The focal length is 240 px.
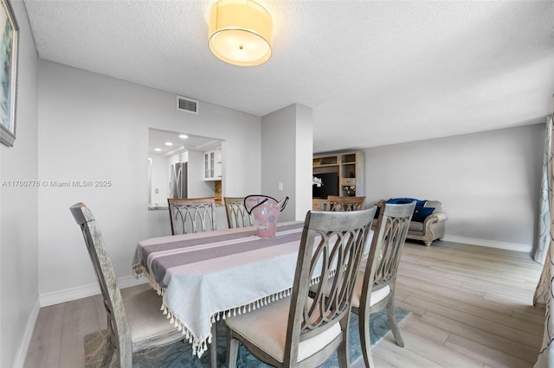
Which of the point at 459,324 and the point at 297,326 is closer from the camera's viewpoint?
the point at 297,326

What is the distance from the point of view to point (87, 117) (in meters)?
2.42

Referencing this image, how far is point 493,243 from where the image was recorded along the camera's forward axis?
15.1 feet

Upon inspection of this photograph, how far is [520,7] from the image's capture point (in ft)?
5.00

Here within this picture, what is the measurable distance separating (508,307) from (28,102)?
4.46 metres

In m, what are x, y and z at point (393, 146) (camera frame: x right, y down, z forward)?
(2.94, -0.95, 6.06)

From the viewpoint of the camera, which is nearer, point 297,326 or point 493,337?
point 297,326

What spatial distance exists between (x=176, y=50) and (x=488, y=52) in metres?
2.64

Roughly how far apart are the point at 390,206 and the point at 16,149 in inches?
87.8

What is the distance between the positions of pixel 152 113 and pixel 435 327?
11.4ft

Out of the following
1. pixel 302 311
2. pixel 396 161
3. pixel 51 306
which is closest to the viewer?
pixel 302 311

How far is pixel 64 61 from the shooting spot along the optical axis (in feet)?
7.38

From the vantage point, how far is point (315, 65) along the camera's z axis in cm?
227

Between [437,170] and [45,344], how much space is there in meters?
6.51

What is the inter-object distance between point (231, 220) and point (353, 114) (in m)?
2.57

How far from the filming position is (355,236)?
3.21 ft

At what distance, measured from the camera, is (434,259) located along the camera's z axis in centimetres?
379

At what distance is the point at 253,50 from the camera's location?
1631mm

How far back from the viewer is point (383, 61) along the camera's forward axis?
86.7 inches

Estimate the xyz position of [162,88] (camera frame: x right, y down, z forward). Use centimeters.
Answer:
(-135, -112, 282)

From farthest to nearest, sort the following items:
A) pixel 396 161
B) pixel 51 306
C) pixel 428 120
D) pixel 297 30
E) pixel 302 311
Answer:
pixel 396 161 > pixel 428 120 > pixel 51 306 > pixel 297 30 > pixel 302 311

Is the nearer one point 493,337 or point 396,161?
point 493,337

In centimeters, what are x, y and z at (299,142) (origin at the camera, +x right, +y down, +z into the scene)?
(30, -58, 331)
